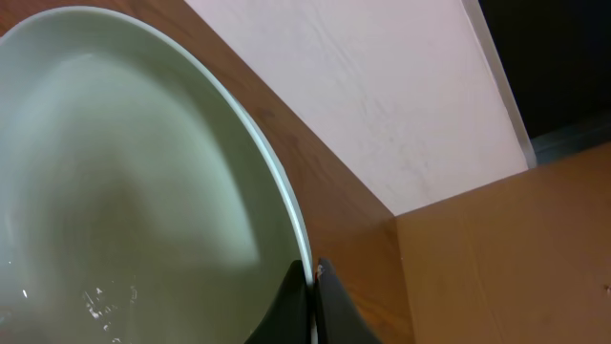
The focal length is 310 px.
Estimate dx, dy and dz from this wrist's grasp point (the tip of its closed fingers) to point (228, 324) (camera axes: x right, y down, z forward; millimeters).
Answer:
(-27, 22, 19)

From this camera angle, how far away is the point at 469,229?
0.749 meters

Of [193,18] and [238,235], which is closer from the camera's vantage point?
[238,235]

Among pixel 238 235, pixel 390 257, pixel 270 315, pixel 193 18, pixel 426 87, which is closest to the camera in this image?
pixel 270 315

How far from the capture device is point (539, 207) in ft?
2.228

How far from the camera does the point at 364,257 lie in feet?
2.150

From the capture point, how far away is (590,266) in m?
0.574

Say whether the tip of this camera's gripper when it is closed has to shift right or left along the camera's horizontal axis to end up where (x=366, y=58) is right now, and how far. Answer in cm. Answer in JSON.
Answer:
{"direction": "right", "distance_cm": 11.6}

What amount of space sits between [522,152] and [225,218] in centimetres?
81.9

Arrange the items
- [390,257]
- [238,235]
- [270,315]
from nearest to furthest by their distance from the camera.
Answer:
[270,315], [238,235], [390,257]

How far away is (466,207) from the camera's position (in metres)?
0.784

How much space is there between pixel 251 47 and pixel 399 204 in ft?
1.935

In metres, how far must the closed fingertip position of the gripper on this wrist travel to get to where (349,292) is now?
0.502

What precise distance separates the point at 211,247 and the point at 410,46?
54.8 centimetres

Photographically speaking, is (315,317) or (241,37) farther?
(241,37)

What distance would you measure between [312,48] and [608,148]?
2.202 ft

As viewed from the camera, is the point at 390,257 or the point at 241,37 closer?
the point at 241,37

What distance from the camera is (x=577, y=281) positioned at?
57.4 cm

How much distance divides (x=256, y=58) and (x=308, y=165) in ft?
0.742

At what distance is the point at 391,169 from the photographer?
0.785 metres

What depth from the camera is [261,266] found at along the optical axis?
10.5 centimetres

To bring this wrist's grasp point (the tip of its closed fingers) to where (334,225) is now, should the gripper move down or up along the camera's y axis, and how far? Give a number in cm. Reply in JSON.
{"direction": "down", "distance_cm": 7.4}

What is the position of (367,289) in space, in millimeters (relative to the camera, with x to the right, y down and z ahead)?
(127, 234, 610)

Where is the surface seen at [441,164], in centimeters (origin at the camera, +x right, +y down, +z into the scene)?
(34.2, -1.4, 76.1)

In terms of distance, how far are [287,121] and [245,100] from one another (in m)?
0.117

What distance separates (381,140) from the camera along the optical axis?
0.716 metres

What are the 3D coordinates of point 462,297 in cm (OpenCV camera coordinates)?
(35.2, 28.0, 67.7)
